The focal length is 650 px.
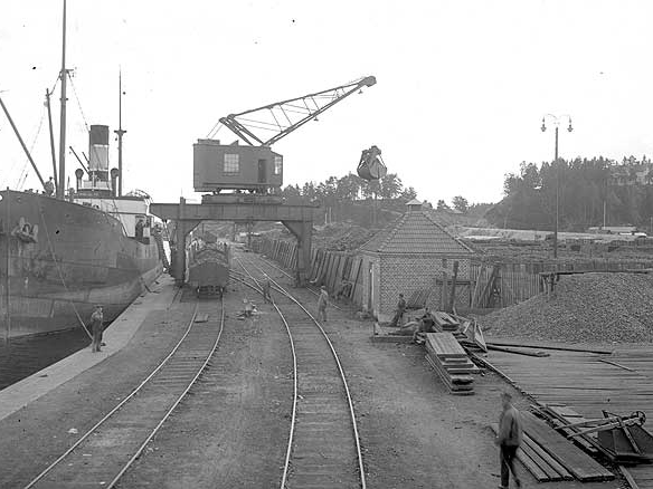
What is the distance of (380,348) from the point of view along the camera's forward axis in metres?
19.4

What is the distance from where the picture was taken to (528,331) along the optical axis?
19.9 meters

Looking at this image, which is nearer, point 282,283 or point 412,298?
point 412,298

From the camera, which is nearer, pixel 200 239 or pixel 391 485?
pixel 391 485

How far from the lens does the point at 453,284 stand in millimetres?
22993

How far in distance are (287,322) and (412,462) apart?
1596 centimetres

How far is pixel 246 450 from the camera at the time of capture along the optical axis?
33.6 ft

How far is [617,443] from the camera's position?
31.0 ft

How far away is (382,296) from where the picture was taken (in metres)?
25.0

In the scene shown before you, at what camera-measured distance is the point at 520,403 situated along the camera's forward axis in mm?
12737

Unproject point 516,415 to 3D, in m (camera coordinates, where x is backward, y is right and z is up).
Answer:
(-8.46, 2.47, -2.24)

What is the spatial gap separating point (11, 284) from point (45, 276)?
4.91ft

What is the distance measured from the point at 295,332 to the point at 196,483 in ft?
46.3

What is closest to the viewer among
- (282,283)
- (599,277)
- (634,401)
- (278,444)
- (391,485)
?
(391,485)

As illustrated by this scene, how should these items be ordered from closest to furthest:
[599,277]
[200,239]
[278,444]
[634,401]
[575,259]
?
[278,444] < [634,401] < [599,277] < [575,259] < [200,239]

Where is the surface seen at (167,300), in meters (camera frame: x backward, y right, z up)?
(-33.87, -8.36, -2.96)

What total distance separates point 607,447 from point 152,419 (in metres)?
7.70

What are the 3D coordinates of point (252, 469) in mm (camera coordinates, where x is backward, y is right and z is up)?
(-9374, -1079, -3268)

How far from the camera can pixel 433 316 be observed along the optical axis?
1953cm

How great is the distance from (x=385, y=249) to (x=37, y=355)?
42.8 ft

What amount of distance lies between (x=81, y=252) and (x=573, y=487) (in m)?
22.8

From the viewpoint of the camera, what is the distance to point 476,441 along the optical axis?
10.7 m

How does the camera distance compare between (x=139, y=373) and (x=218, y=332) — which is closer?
(x=139, y=373)
